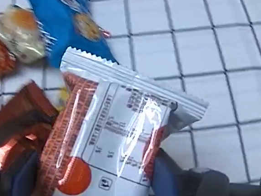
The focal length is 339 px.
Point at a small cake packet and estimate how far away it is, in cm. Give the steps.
Pixel: (21, 35)
Edges: (5, 45), (38, 25)
Apparent span = √((38 - 5)² + (45 - 25)²) = 39 px
True span ≈ 3.3 cm
Depth = focal length × true span / apparent span = 339 × 3.3 / 39 = 28.7 cm
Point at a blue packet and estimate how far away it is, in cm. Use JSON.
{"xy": [66, 21], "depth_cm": 26.2}
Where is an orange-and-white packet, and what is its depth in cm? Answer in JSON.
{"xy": [116, 131], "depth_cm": 13.5}
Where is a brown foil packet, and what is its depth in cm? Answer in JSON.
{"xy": [7, 140], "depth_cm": 20.7}
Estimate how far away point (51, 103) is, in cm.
25.3
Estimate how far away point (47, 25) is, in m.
0.272
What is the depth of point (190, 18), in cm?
30.6
